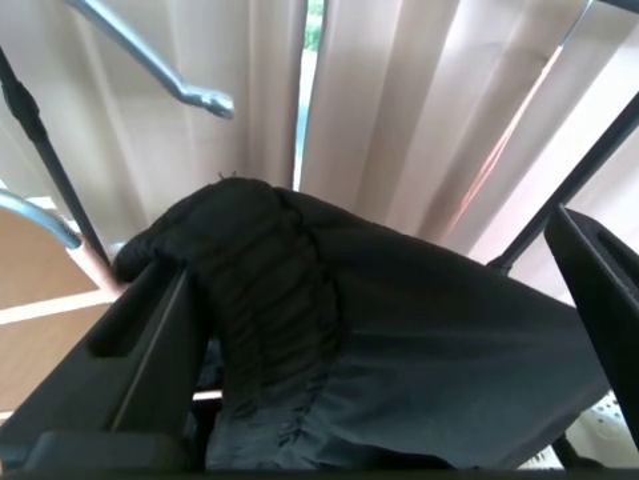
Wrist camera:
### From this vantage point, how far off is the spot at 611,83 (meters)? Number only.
0.480

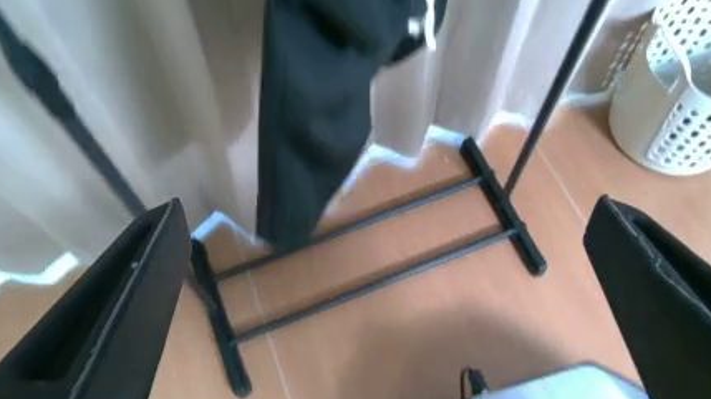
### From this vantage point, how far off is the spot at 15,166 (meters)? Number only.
0.944

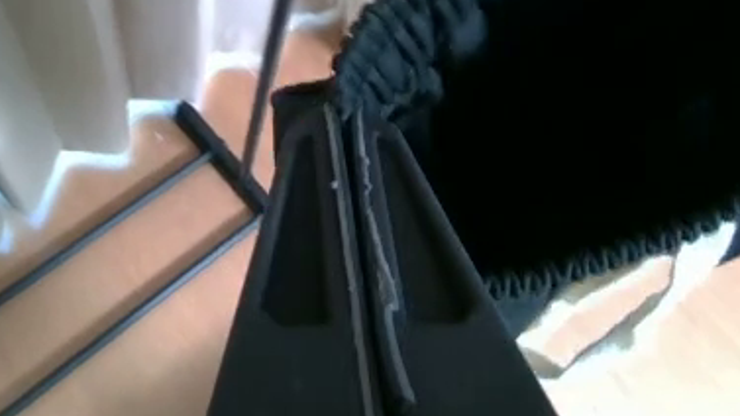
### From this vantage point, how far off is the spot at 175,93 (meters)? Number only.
1.214

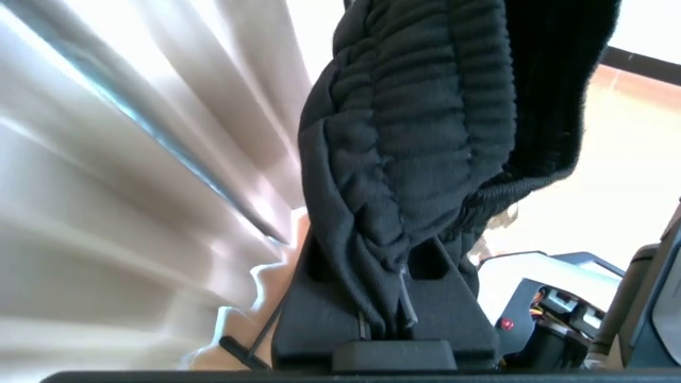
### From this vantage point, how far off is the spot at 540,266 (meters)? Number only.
0.955

